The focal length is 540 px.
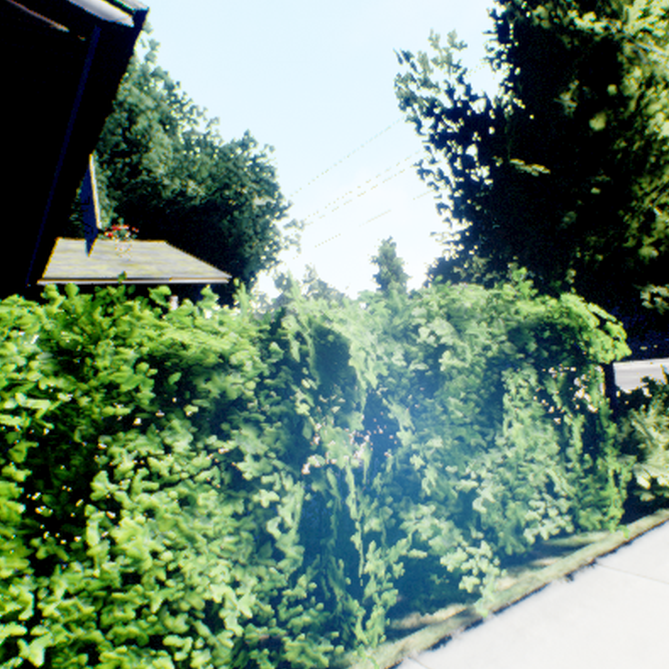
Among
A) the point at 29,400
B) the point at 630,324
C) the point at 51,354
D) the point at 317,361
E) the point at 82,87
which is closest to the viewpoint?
the point at 29,400

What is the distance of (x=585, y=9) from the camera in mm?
5332

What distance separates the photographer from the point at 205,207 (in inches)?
1209

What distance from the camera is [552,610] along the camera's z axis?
331cm

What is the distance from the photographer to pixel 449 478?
12.7 ft

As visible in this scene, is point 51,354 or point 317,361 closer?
point 51,354

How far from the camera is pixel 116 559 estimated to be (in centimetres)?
246

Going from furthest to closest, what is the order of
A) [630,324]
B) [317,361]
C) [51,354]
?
1. [630,324]
2. [317,361]
3. [51,354]

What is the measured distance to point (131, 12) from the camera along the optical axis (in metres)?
4.08

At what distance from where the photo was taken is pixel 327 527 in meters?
4.32

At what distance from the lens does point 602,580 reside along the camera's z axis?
362 centimetres

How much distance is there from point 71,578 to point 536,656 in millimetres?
2414

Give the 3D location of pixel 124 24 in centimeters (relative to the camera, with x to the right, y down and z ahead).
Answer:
(-144, -215, 410)

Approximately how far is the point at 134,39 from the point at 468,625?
4.85m

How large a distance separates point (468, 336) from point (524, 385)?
1.93ft

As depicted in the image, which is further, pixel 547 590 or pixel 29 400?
pixel 547 590

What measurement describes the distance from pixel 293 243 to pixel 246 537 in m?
36.2

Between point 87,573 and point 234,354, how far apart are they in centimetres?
124

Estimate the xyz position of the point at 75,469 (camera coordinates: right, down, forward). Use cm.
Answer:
(-117, 63, 258)

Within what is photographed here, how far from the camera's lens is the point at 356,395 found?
131 inches

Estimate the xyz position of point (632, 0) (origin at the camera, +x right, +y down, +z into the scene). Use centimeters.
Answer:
(255, -282, 456)

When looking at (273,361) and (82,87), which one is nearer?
(273,361)

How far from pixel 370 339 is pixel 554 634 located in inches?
83.0
